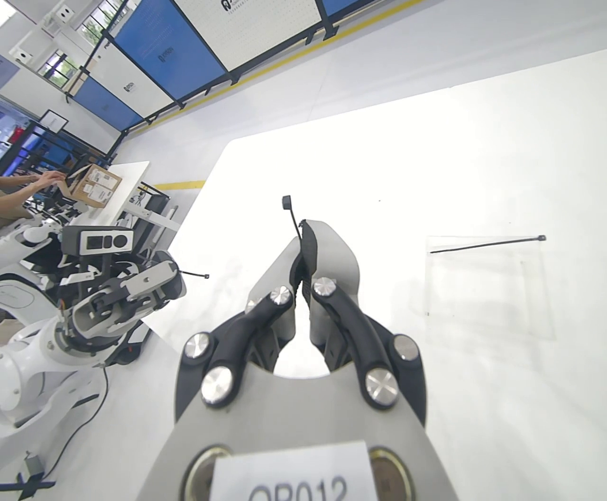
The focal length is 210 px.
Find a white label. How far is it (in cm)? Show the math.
Location: (335, 472)
Endpoints: (214, 471), (371, 471)
Size in the image = 371 - 214 = 157 px
Actual size: about 3.3 cm
Depth = focal length * actual size / size in the image = 210 * 3.3 / 157 = 4.4 cm
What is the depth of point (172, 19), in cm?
222.9
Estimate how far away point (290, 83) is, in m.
1.955
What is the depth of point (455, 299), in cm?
24.1
